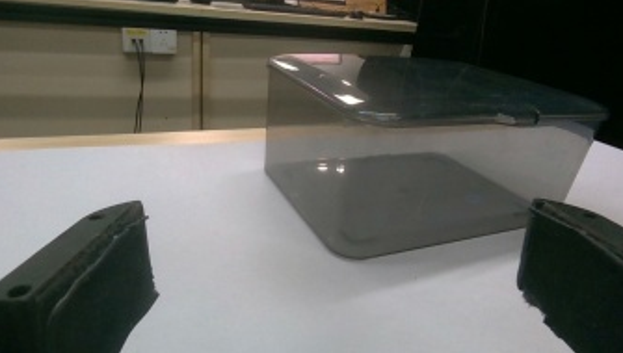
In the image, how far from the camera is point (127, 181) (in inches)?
13.05

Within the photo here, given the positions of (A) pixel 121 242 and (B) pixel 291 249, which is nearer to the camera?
(A) pixel 121 242

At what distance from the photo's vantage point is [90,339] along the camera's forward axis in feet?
0.218

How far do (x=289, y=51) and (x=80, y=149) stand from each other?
1307mm

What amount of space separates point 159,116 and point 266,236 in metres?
1.305

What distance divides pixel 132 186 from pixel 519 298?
29.4 centimetres

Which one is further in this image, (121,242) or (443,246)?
(443,246)

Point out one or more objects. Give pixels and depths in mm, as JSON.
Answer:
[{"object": "wall socket", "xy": [151, 39], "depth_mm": 1306}]

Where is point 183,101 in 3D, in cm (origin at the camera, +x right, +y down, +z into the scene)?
(-47.3, -27.6, 147.4)

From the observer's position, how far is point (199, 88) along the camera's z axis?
148.5 cm

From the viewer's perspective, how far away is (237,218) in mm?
301

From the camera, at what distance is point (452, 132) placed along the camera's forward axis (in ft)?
0.829

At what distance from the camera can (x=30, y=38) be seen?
1.173 m

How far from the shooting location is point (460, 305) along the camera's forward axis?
0.796ft

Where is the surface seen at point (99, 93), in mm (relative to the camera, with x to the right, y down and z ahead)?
(-707, -276, 1321)

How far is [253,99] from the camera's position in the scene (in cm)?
162.1

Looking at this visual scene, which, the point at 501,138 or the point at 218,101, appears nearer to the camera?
the point at 501,138

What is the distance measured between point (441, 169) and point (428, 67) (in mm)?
147
